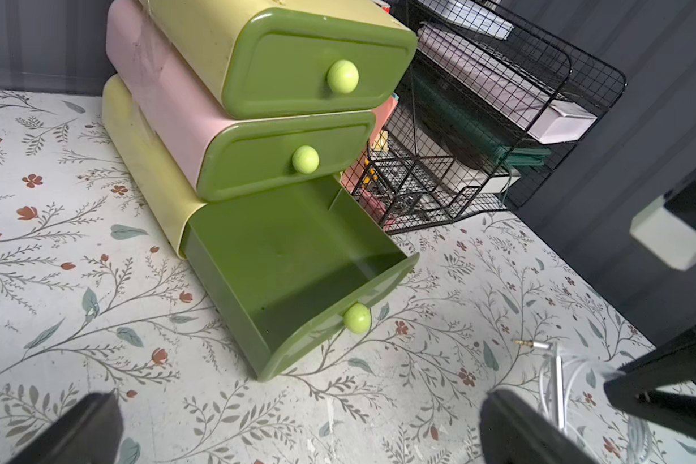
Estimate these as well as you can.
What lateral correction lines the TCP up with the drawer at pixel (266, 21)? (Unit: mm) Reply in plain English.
Measured sideways from the fingers, the position of the drawer at pixel (266, 21) is 16 millimeters to the left.
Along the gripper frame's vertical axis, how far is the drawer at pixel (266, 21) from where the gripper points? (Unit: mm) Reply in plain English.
The TCP, moving up or down in the tool frame to center on the drawer at pixel (266, 21), needs to go 72 millimeters up.
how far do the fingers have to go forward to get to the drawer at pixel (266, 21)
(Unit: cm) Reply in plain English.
In the pointing direction, the distance still to close between the jaws and the drawer at pixel (266, 21) is 18.1 centimeters.
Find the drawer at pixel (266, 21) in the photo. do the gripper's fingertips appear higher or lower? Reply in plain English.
In the photo, the gripper's fingertips appear lower than the drawer at pixel (266, 21).
